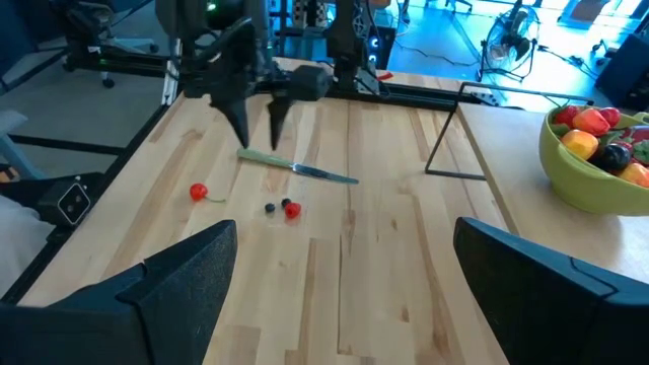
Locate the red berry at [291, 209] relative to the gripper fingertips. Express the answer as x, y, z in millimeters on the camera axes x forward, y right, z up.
(381, -57, -22)

